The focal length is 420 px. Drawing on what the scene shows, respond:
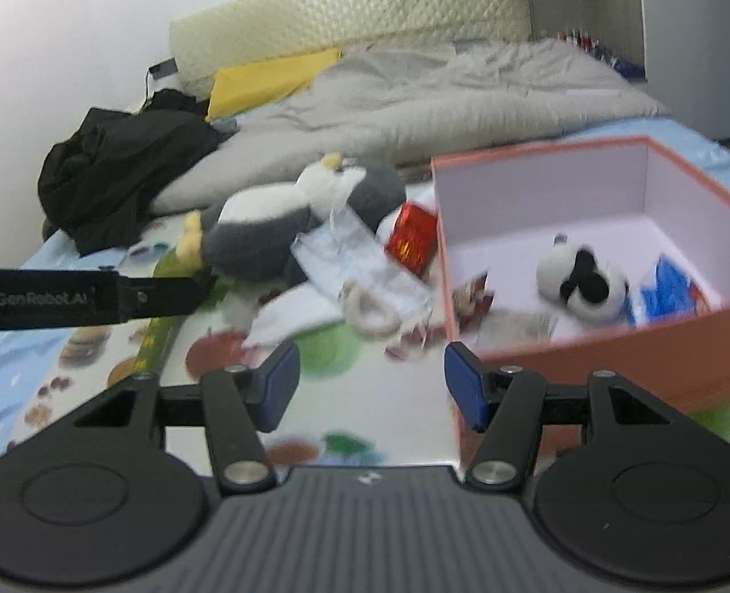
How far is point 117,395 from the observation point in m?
0.08

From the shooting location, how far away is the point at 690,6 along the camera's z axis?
3.823 ft

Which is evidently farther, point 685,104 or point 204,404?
point 685,104

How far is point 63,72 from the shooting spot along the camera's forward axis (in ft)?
4.79

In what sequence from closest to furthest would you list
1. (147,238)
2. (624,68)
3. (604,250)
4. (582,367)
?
1. (582,367)
2. (604,250)
3. (147,238)
4. (624,68)

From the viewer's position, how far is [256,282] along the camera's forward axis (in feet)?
1.90

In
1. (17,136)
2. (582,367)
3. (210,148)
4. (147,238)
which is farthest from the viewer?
(17,136)

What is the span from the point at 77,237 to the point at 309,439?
77.3 cm

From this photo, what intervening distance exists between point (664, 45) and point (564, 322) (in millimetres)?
1889

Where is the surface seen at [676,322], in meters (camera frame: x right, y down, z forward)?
(0.187, 0.021, 0.205)

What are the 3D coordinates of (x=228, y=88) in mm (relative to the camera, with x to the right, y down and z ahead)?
(-635, -936, 1699)

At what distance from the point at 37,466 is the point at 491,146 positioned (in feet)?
2.78

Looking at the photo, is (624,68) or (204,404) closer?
(204,404)

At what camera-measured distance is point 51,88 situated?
138.8 cm

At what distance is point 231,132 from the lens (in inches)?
46.14

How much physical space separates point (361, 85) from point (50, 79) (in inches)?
60.78

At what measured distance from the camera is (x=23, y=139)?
1245mm

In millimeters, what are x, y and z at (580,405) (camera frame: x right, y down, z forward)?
(47, 25, 83)

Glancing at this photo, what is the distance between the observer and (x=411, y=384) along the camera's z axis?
383 mm

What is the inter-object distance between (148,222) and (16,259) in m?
0.94

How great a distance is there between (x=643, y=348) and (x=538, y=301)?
20.9 cm

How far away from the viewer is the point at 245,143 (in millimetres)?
975

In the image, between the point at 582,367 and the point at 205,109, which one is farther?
the point at 205,109
